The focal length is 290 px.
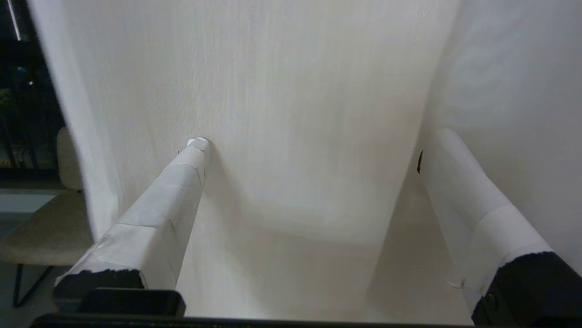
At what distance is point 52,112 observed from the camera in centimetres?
178.1

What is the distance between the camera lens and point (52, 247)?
1368 millimetres

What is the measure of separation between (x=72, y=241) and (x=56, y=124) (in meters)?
0.857

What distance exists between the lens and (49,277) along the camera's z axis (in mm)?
1654

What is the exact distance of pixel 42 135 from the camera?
6.044 feet

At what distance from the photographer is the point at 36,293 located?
1562 millimetres

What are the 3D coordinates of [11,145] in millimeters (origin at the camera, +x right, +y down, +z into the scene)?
(-1822, -148, 1848)

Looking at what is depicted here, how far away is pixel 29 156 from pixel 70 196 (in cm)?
50.4

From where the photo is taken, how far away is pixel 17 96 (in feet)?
5.610

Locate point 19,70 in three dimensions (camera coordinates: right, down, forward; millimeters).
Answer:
(-1575, -562, 1646)

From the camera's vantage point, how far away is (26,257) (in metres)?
1.332

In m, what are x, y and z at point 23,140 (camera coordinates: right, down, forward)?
(-1.734, -0.179, 1.840)

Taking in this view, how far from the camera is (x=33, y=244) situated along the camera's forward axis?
136.7 centimetres

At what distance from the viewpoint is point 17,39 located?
1.572 meters
